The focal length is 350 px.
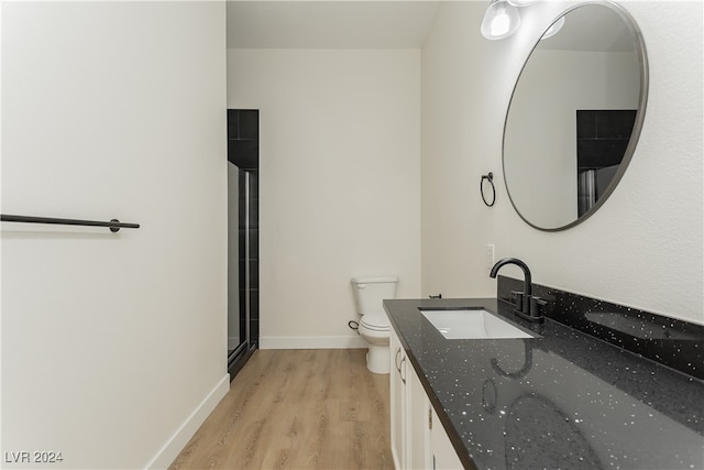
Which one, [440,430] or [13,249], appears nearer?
[440,430]

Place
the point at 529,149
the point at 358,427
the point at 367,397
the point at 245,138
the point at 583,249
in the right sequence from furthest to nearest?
the point at 245,138, the point at 367,397, the point at 358,427, the point at 529,149, the point at 583,249

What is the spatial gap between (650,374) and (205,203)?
81.1 inches

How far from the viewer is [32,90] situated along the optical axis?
0.97 meters

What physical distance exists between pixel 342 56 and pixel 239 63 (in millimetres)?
974

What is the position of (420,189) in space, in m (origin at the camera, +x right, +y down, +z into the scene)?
(0.65, -0.43, 3.34)

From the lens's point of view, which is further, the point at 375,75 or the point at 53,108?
the point at 375,75

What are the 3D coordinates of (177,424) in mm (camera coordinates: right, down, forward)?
(-853, 926, 1729)

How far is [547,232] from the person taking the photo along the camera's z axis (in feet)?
4.37

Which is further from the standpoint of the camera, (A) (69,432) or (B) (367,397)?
(B) (367,397)

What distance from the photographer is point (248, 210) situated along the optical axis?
322cm

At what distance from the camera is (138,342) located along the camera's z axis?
1.42 meters

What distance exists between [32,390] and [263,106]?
2.87m

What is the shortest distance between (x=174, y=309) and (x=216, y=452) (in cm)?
73

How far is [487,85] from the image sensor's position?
1.82 metres

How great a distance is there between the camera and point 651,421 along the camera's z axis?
1.86 feet

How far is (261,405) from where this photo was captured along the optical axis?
2.21 m

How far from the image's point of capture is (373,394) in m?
2.36

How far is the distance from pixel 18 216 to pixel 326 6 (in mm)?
2549

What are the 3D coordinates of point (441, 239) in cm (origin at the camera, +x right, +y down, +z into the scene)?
(68, 3, 267)

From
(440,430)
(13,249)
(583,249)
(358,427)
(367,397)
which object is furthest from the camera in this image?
(367,397)

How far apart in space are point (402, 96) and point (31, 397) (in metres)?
3.26

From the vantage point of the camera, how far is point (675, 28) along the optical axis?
0.82 metres
